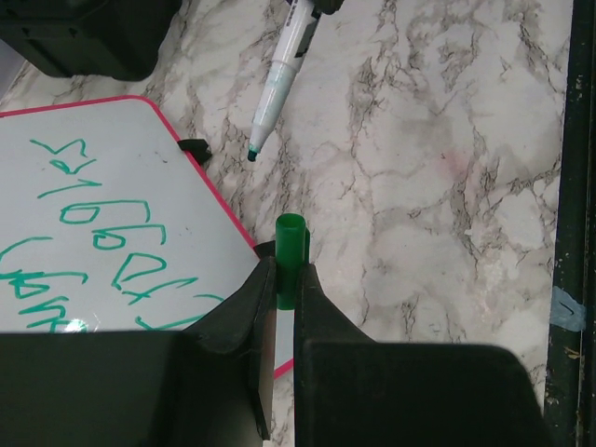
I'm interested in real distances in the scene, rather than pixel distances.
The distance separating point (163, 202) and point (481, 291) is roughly 29.9 centimetres.
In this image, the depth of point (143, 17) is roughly 44.1 centimetres.
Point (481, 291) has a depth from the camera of 31.7 centimetres.
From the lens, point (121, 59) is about 43.9 centimetres away.
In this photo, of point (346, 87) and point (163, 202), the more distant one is point (346, 87).
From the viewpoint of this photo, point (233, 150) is 41.4 centimetres away.
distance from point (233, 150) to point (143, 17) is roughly 20.7 centimetres
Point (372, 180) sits 37.2 centimetres from the camera.
